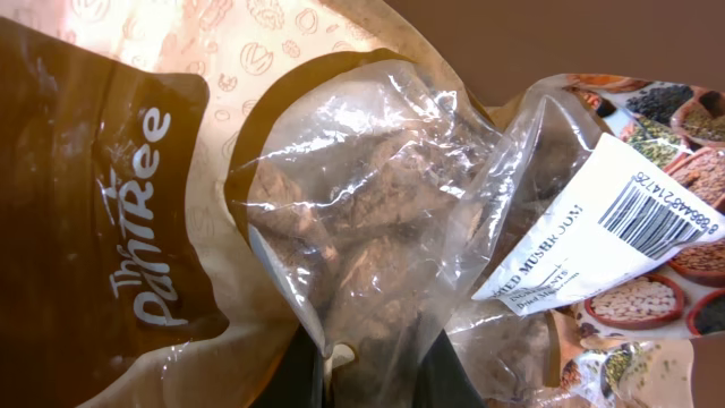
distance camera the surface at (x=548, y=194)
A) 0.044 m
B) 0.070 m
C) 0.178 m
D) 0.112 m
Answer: B
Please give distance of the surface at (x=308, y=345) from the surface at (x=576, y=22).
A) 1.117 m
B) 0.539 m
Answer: B
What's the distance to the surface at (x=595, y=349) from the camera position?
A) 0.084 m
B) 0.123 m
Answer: A
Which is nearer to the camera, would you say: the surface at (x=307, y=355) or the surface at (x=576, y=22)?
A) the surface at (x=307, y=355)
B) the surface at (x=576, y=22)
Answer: A
